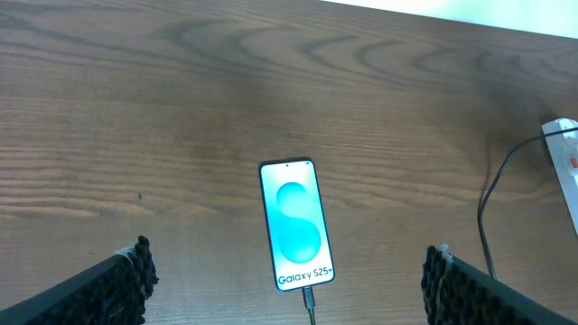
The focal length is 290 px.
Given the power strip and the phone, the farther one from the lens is the power strip.
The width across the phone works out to 7.3 cm.
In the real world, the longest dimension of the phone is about 15.8 cm.
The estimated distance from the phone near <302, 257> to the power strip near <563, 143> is 49.8 cm.
